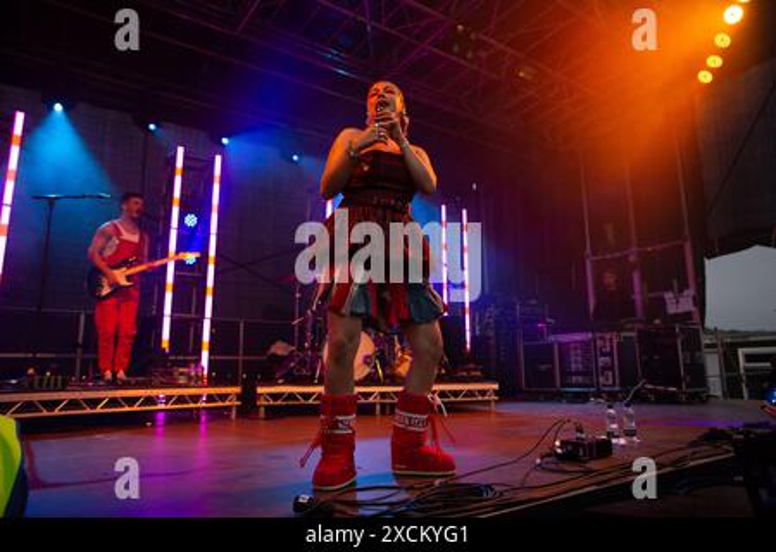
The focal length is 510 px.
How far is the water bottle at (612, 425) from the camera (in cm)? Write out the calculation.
Edges: (610, 403), (615, 442)
Actual span ≈ 24.3 cm
Span in pixels = √((615 - 610)² + (442 - 403)²) = 39 px
Depth = focal length · actual span / span in pixels = 510 · 24.3 / 39 = 317.8 cm
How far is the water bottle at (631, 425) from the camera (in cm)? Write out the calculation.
Edges: (626, 402), (632, 442)
Actual span ≈ 24.6 cm
Span in pixels = √((632 - 626)² + (442 - 402)²) = 40 px
Depth = focal length · actual span / span in pixels = 510 · 24.6 / 40 = 313.6 cm
